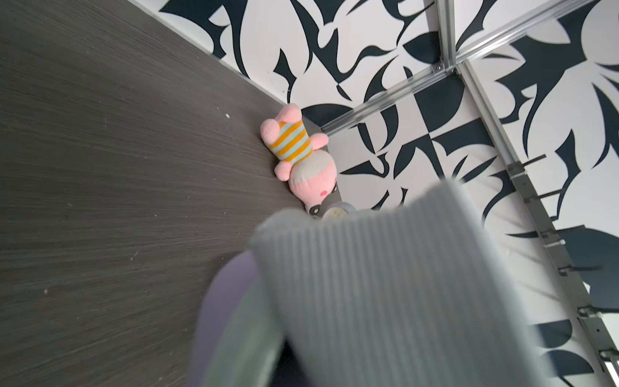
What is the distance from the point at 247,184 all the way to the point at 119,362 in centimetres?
24.8

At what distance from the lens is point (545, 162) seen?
53.6 cm

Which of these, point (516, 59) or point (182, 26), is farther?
point (516, 59)

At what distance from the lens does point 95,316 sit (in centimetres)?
22.3

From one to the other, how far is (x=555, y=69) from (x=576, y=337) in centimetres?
58.0

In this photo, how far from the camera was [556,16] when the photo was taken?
0.543 m

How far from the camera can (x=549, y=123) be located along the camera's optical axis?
1.762 feet

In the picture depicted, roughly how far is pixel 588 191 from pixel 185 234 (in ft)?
2.573

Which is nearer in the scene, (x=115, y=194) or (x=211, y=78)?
(x=115, y=194)

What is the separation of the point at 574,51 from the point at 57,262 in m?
0.964

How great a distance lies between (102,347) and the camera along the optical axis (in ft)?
0.725

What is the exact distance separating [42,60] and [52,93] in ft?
0.102

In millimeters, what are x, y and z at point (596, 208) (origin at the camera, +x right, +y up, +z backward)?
(626, -33, -482)

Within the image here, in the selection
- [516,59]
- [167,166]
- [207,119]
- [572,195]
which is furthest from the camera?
[516,59]

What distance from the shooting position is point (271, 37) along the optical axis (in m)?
0.491

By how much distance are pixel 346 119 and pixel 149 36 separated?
576 mm

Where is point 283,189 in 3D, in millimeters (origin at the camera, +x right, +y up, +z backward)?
(-49, 8, -508)

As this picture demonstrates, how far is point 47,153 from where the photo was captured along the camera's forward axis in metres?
0.228

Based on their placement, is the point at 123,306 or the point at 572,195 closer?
the point at 123,306

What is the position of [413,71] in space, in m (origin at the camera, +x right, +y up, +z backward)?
(0.310, 0.338, -0.689)

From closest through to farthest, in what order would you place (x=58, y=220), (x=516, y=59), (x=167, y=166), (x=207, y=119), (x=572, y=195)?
(x=58, y=220) → (x=167, y=166) → (x=207, y=119) → (x=572, y=195) → (x=516, y=59)

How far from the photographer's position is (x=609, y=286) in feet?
1.518

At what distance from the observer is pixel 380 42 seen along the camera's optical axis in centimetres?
56.8
